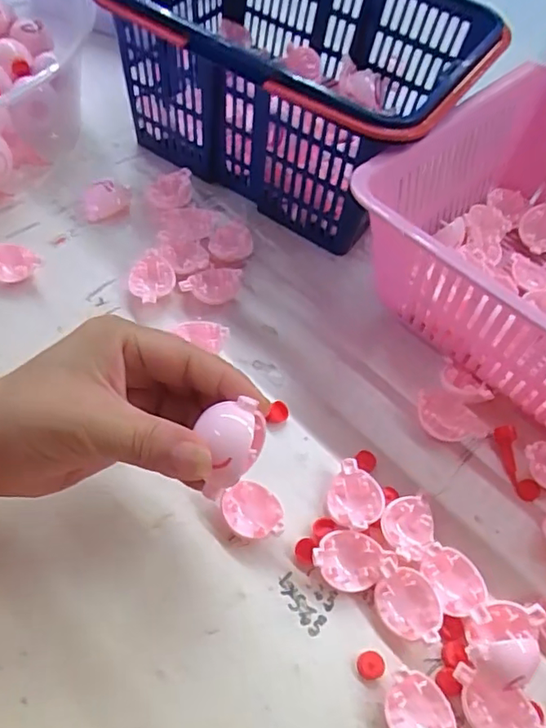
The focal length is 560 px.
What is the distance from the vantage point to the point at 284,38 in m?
0.469

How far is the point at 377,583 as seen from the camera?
0.271m

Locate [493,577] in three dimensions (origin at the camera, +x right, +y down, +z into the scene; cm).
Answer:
(11.5, 11.2, 29.1)

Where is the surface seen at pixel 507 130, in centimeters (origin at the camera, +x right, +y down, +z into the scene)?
(15.7, -15.6, 39.9)

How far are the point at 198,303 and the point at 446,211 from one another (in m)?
0.175

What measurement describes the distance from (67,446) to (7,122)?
0.962 feet

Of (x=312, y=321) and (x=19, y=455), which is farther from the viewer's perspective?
(x=312, y=321)

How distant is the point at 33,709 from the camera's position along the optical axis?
22.9cm

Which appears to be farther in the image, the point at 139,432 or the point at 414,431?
the point at 414,431

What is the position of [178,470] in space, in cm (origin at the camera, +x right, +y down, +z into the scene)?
(-3.5, 4.0, 20.3)

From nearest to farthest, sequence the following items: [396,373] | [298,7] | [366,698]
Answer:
[366,698] → [396,373] → [298,7]

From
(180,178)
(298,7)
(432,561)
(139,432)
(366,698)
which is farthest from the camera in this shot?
(298,7)

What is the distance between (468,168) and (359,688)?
0.321m

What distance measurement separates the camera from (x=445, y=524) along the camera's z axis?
12.10 inches

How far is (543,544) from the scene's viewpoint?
30.3 centimetres

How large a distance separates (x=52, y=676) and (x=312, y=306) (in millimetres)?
262

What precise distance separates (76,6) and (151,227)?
10.58 inches

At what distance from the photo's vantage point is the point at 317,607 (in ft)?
0.889

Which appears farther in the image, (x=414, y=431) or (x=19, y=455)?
(x=414, y=431)

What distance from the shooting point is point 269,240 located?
1.358 feet

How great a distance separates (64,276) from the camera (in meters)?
0.369

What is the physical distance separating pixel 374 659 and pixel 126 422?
0.533ft

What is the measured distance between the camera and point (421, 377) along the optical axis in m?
0.353
